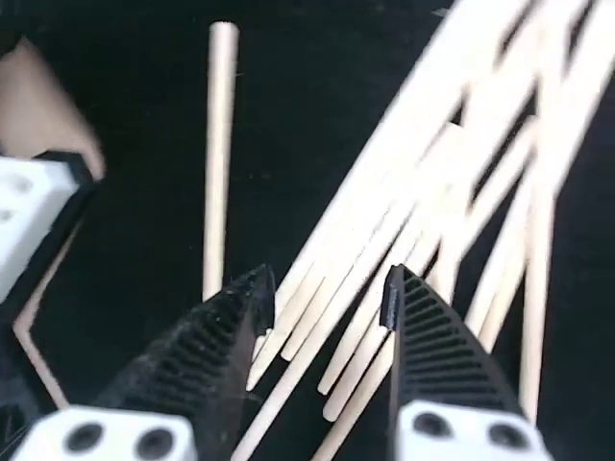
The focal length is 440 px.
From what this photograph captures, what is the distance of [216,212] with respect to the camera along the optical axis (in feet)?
0.472

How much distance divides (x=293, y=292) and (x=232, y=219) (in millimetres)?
32

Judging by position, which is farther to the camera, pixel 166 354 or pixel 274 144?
pixel 274 144

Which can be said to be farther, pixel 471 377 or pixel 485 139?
pixel 485 139

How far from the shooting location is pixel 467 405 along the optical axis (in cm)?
8.2

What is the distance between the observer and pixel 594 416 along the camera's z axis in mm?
155

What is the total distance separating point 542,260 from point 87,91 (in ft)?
0.519

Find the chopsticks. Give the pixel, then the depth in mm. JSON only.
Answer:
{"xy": [422, 211], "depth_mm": 143}

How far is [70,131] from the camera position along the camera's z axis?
14.5 cm

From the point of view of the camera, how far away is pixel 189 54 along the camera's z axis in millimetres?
138

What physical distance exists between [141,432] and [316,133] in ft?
0.324

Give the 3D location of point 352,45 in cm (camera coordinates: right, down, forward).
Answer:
(1.6, -5.6, 13.7)

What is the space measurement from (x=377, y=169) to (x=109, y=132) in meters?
0.087

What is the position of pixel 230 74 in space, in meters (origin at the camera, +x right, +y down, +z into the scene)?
(-0.023, -0.048, 0.139)

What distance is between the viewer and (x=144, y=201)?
14.4cm

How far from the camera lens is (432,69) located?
13.8 cm

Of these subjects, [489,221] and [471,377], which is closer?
[471,377]

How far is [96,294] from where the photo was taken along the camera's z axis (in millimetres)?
148
